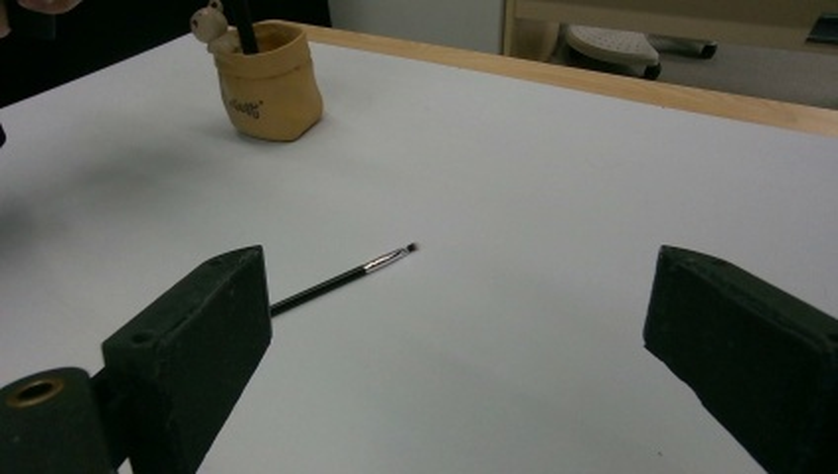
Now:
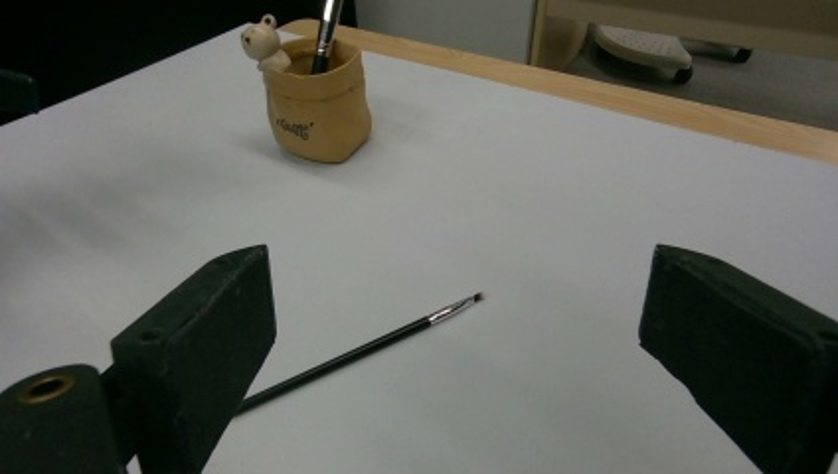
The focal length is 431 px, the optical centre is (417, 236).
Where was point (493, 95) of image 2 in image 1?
[443, 77]
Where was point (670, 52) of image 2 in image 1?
[639, 50]
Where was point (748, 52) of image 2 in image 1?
[712, 48]
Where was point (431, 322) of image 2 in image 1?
[368, 274]
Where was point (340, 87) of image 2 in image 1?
[286, 66]
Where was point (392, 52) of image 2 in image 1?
[352, 45]
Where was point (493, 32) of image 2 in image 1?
[464, 34]
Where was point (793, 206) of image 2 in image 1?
[713, 162]
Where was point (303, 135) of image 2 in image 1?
[254, 113]
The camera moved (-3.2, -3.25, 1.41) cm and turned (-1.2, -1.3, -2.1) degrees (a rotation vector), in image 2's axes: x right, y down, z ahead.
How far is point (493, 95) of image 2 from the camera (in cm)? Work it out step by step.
Match in image 1: (443, 77)
Lens distortion: small
Without the rotation = (443, 77) rotated by (1.2, 1.3, 2.1) degrees = (459, 68)
Disparity in x = 459 - 493 = -34 px
Pixels from centre = 459 - 417 = 42 px
Depth = (focal length × move right - pixels from centre × move ahead) / disparity = (431 × (-3.2) - 42 × 1.41) / (-34) = (-1379.2 - 59.22) / (-34) = -1438.42 / (-34) = 42.3 cm
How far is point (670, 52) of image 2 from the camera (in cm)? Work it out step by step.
Match in image 1: (639, 50)
Lens distortion: small
Without the rotation = (639, 50) rotated by (1.2, 1.3, 2.1) degrees = (661, 45)
Disparity in x = 661 - 670 = -9 px, too small to triangulate
Depth ≈ 161.1 cm
